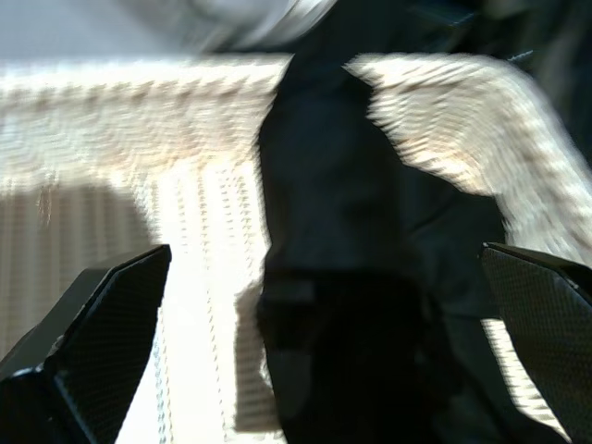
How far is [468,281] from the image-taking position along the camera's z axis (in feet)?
0.63

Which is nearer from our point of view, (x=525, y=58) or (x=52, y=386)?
(x=52, y=386)

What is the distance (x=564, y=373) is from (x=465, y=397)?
11.5 cm

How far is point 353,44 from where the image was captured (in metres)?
0.21

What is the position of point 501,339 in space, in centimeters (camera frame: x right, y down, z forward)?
(10.7, 6.1, 18.5)

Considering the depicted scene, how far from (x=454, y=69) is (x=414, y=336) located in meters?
0.14

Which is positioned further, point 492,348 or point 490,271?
point 492,348

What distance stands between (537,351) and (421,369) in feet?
0.34

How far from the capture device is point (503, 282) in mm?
97

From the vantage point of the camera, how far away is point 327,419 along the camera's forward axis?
16.7 cm

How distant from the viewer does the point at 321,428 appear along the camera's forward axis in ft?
0.54

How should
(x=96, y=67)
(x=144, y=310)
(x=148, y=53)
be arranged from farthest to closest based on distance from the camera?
(x=148, y=53) > (x=96, y=67) > (x=144, y=310)

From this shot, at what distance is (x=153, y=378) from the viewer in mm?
167

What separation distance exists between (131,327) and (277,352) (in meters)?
0.10

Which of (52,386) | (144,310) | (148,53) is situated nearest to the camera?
(52,386)

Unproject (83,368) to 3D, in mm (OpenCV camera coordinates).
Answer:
(-39, 27, 66)

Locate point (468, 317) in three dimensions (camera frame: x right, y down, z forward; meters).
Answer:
(0.091, 0.051, 0.189)

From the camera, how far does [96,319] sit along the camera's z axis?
7.0 cm

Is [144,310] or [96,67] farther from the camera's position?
[96,67]

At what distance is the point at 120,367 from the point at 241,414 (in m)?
0.10

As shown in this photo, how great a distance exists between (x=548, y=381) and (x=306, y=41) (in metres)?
0.21

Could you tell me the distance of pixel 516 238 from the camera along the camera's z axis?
0.20 metres

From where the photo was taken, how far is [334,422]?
0.549 feet
